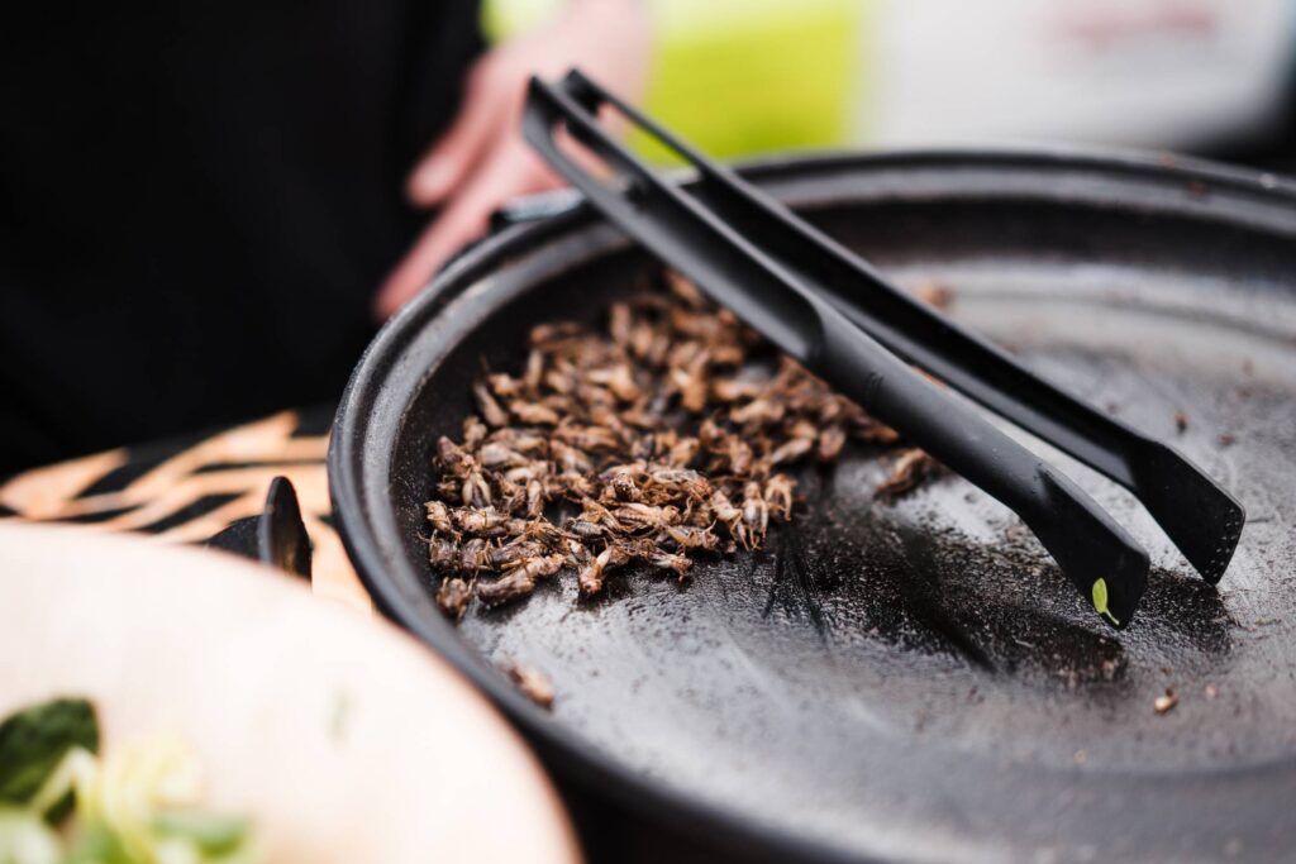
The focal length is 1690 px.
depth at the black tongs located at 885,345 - 20.5 inches
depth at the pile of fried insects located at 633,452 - 20.9 inches
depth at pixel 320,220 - 30.4 inches
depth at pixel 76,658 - 15.4 inches
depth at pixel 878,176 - 25.2 inches
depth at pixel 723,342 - 23.2 inches
